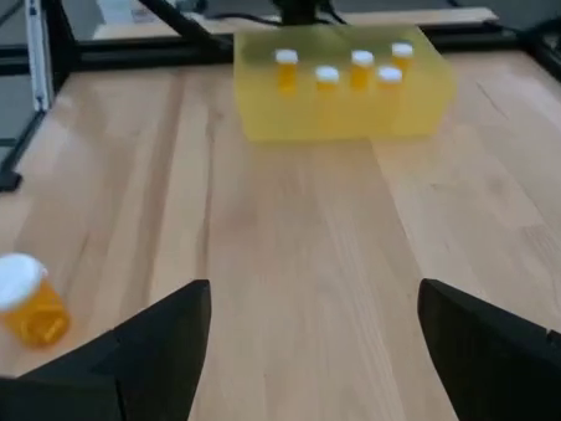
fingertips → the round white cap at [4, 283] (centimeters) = 25.3
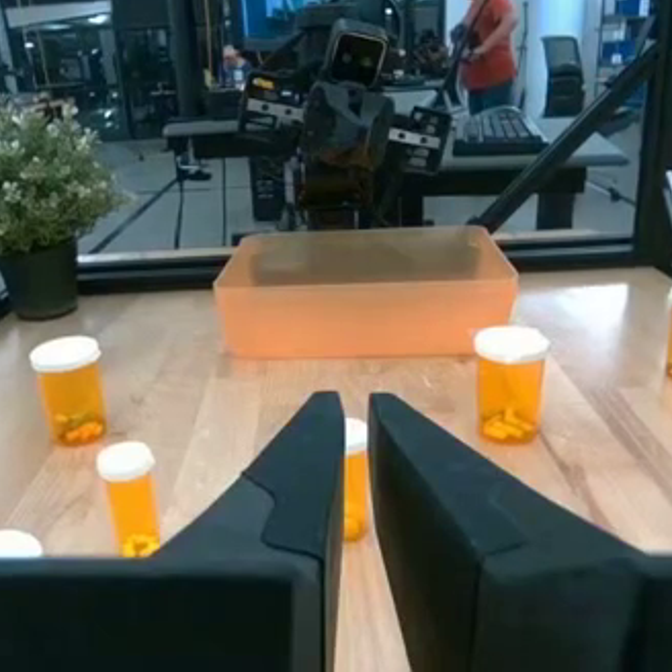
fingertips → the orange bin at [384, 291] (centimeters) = 42.1
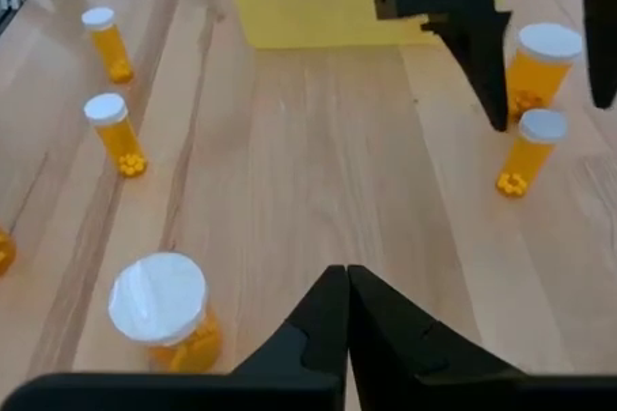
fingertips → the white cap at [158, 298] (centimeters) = 12.2
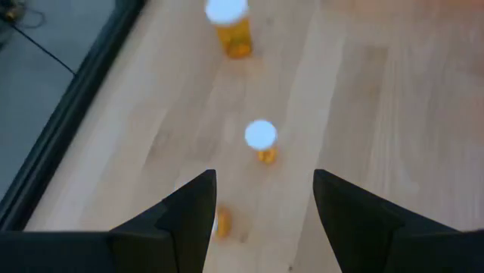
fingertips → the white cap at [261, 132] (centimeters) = 9.7
